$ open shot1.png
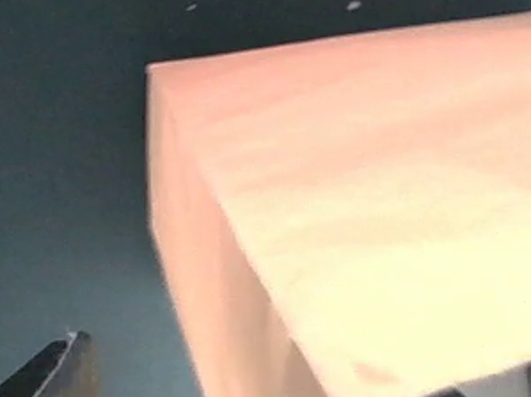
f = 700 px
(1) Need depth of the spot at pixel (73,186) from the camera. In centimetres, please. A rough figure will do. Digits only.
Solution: 33
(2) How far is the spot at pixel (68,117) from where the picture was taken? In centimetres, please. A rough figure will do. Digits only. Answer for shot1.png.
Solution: 32
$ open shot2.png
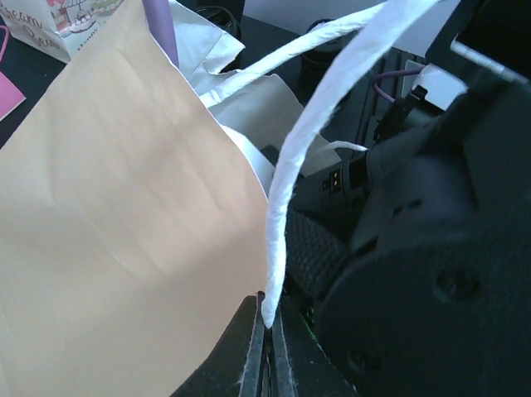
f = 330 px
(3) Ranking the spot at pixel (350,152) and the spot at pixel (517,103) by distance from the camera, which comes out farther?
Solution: spot at pixel (350,152)
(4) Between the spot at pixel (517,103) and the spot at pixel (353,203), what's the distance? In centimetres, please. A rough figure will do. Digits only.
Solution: 7
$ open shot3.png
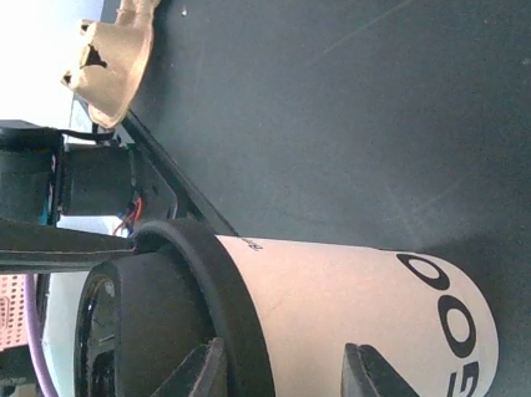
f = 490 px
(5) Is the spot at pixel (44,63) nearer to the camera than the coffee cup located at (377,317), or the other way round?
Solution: coffee cup located at (377,317)
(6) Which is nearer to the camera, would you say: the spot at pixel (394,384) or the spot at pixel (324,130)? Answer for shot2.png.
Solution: spot at pixel (394,384)
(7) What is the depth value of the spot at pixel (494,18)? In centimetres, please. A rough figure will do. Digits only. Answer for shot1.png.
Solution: 35
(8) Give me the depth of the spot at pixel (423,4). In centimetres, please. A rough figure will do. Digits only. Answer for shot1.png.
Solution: 35
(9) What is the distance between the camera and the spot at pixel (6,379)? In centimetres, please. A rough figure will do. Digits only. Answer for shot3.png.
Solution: 137
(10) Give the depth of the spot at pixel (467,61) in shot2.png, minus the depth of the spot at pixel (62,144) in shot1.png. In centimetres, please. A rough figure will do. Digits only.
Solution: -22
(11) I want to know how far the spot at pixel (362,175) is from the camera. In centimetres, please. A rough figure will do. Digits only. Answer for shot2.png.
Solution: 14
